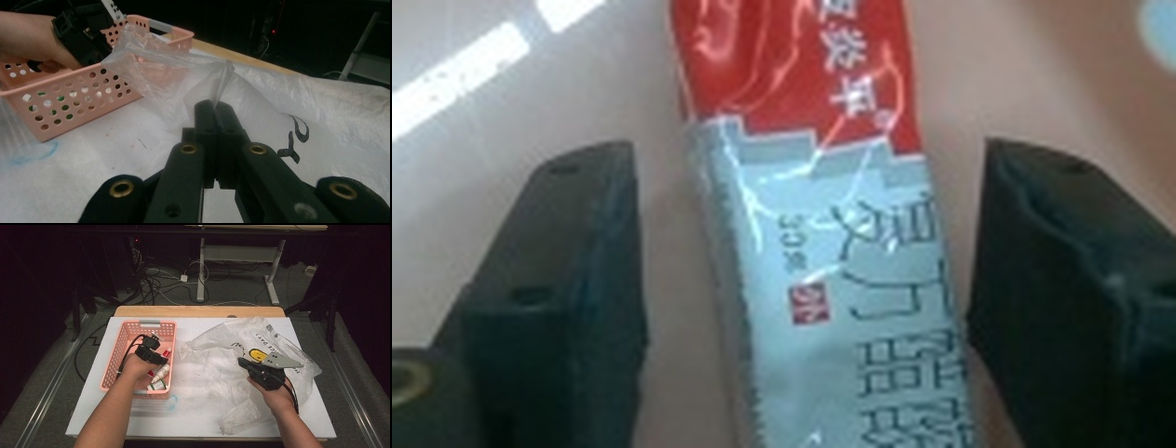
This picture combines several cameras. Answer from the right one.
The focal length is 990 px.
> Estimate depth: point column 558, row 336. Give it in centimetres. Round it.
I'd say 7 centimetres.
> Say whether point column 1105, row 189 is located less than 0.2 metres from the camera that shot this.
yes
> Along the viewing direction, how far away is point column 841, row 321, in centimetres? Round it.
Roughly 9 centimetres.
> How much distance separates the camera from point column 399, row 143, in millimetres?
109 millimetres, roughly.
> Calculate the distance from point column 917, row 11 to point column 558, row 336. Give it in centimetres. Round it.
Just about 6 centimetres.
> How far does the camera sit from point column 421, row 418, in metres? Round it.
It's roughly 0.06 metres from the lens.
